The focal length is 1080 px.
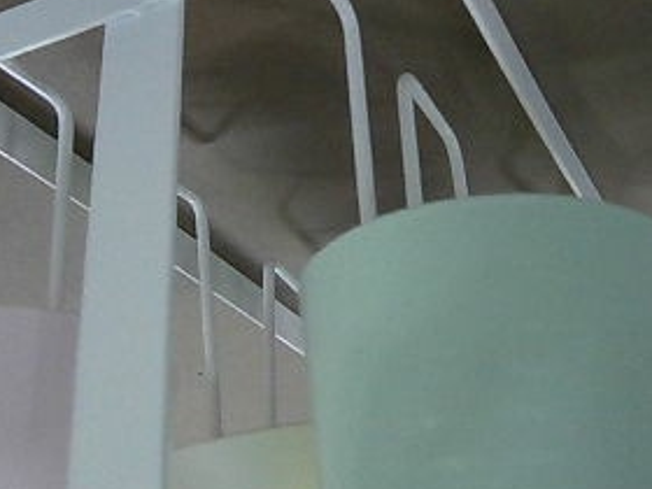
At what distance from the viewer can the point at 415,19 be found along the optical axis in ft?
0.844

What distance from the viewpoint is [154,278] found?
0.199 metres

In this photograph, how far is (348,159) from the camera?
12.44 inches

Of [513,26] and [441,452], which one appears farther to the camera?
[513,26]

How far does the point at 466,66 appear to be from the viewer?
27.5cm

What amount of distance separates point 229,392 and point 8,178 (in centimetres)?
20.2

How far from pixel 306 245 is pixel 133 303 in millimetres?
169

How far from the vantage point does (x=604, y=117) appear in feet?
0.981

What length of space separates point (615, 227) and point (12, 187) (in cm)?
20.5

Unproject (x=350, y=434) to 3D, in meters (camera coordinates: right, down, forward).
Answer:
(0.004, 0.030, 0.177)

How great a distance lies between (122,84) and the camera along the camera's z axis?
0.734 ft

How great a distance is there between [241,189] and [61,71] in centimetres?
7.7

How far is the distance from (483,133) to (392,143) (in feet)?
0.085

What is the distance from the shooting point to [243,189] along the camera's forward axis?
1.081 feet

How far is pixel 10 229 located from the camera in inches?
13.65

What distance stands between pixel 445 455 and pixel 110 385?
0.064 m

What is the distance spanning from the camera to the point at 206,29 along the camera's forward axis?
258 millimetres

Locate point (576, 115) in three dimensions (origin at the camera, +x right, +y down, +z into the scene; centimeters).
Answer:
(7.0, -3.6, 29.7)

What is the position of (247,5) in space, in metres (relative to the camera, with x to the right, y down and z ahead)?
(-0.018, -0.056, 0.252)
